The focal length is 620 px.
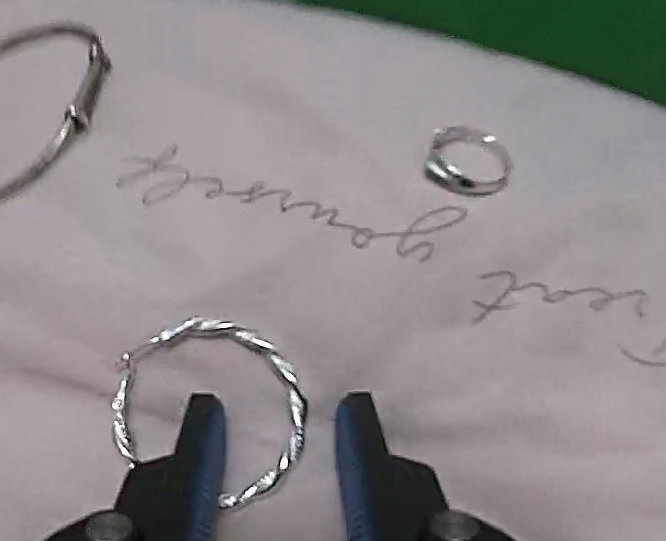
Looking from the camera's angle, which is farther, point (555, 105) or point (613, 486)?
point (555, 105)

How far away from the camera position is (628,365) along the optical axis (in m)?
0.11

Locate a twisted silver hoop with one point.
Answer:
(297,410)

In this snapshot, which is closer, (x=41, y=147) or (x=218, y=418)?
(x=218, y=418)

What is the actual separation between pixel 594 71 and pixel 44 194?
148mm

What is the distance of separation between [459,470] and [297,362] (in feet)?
0.12

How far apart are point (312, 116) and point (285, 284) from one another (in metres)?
0.05

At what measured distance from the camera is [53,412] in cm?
11.2

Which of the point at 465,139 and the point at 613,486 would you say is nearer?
the point at 613,486

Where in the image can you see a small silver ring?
(468, 161)

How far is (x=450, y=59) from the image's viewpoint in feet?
0.52

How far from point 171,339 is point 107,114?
72 mm

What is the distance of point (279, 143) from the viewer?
14.5 centimetres

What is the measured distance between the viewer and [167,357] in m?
0.12

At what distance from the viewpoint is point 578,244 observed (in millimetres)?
126

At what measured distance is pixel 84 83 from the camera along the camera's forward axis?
15.6 cm

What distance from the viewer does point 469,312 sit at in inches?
4.72

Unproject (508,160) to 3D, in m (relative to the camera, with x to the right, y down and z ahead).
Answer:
(0.041, -0.025, 0.139)

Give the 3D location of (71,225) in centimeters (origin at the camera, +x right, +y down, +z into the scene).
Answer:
(-6.1, -1.0, 13.5)
